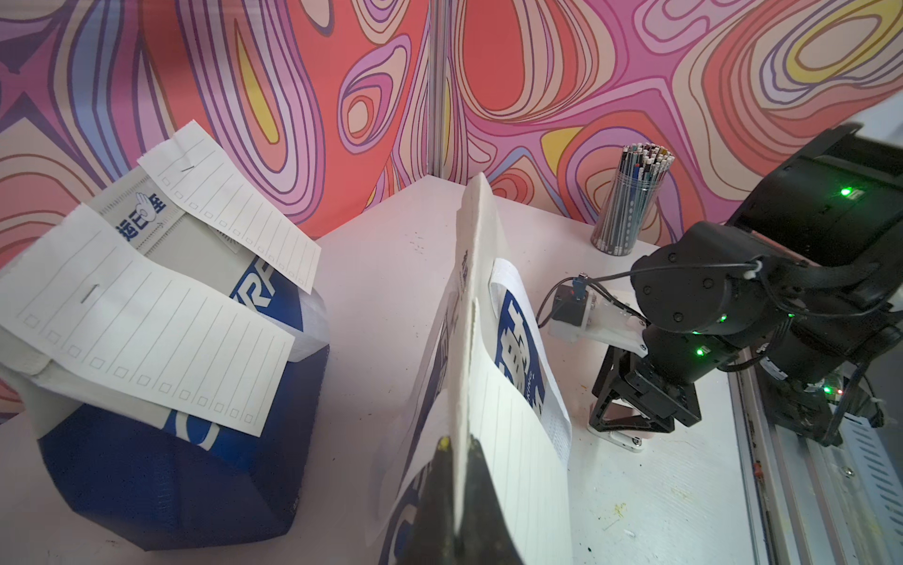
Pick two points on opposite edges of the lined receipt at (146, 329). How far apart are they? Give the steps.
Actual size: about 6.8 cm
Edges: (110, 387), (181, 274)
Size in the image = sqrt((181 - 110)^2 + (387 - 274)^2) = 133 px
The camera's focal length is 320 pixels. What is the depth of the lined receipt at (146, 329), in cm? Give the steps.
Depth = focal length * actual size / size in the image = 320 * 6.8 / 133 = 16.4 cm
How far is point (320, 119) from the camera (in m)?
0.58
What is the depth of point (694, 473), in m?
0.34
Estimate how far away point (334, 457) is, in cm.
33.1
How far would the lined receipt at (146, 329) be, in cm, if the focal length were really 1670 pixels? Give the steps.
Depth = focal length * actual size / size in the image = 1670 * 6.8 / 133 = 85.4 cm
